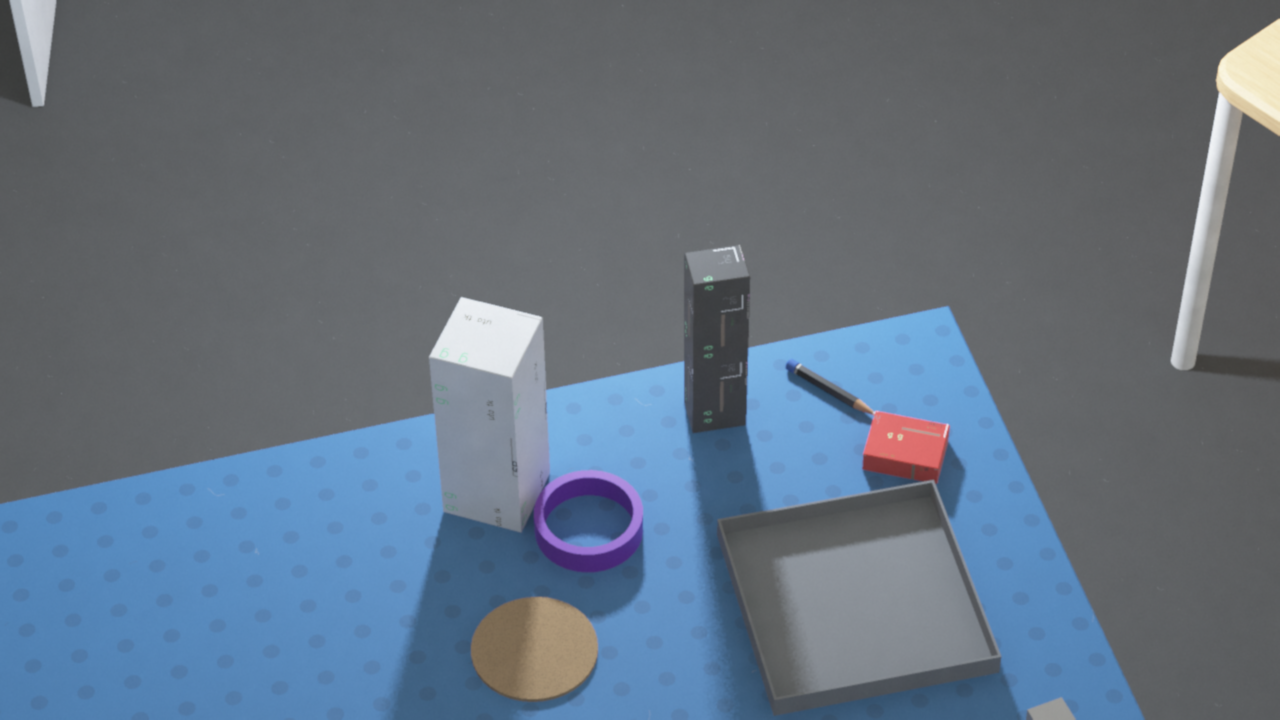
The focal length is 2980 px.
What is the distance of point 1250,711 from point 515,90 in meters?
1.284

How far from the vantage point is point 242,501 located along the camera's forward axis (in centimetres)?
254.3

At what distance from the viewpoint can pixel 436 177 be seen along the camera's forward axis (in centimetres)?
375.5

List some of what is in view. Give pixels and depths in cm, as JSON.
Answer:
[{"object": "pencil", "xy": [827, 386], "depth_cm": 261.3}, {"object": "box", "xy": [491, 413], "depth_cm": 241.4}]

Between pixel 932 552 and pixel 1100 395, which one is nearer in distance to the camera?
pixel 932 552

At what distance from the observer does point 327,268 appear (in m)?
3.649

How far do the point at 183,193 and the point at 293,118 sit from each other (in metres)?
0.187

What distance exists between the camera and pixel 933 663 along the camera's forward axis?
2.417 m

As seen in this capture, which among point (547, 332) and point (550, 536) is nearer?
point (550, 536)

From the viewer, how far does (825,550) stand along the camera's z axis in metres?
2.497

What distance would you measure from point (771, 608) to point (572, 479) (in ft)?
0.680

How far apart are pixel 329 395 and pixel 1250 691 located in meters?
1.113

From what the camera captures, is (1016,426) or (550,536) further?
(1016,426)

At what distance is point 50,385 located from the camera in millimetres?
3523

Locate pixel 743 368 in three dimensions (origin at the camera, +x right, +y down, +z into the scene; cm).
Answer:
(8.8, 0.7, 253.9)

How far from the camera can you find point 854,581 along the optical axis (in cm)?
247.4

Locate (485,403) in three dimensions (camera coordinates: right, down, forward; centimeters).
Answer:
(-12.5, 3.5, 240.7)

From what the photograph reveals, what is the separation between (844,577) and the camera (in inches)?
97.53
